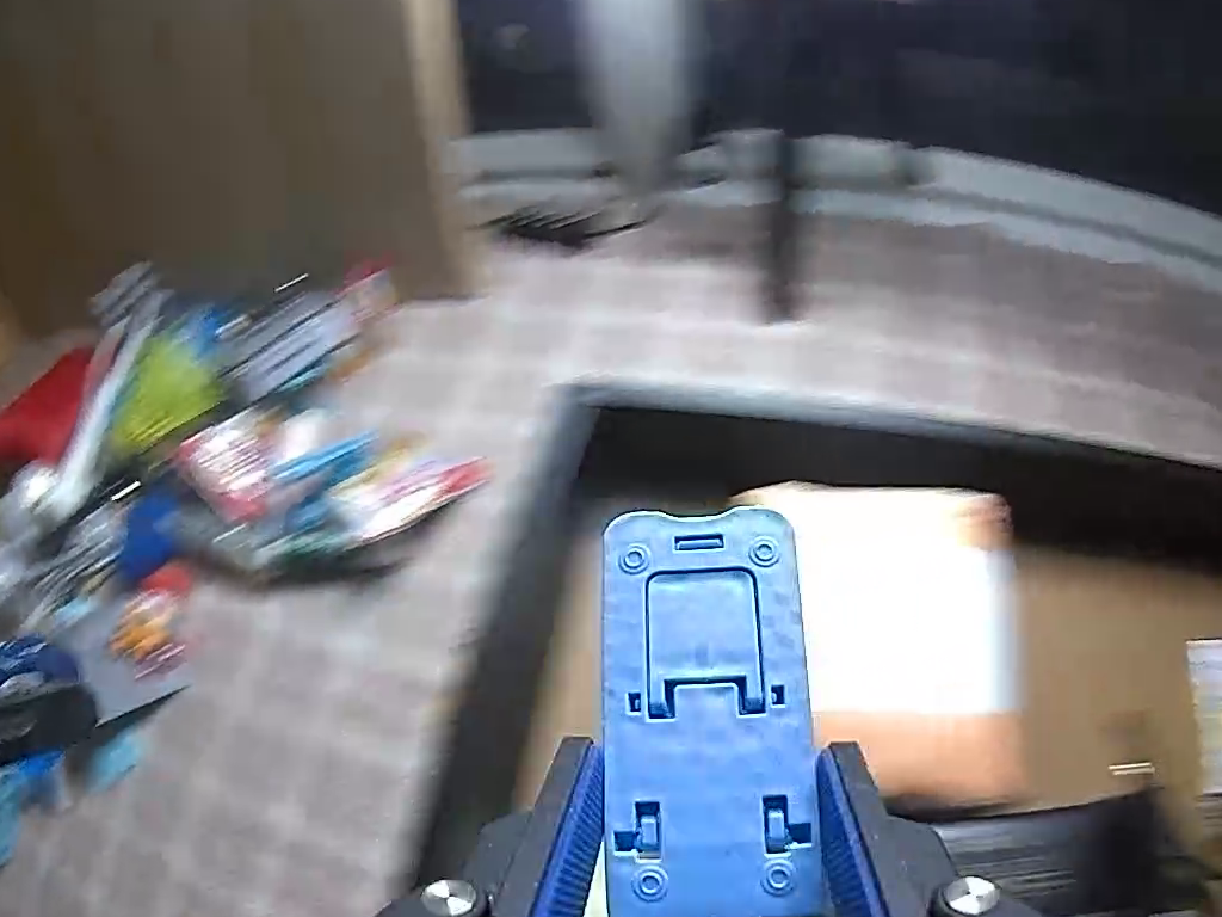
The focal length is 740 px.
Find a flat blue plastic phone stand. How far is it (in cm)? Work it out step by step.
Pixel: (704, 717)
Endpoints: (602, 723), (812, 714)
Apparent span = √((812 − 602)² + (723 − 714)²) = 210 px
True span ≈ 3.7 cm
Depth = focal length × true span / apparent span = 740 × 3.7 / 210 = 13.0 cm
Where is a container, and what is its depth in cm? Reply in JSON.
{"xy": [517, 609], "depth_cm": 23.7}
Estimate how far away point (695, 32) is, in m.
0.357
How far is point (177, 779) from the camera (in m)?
0.252
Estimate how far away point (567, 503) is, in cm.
27.1
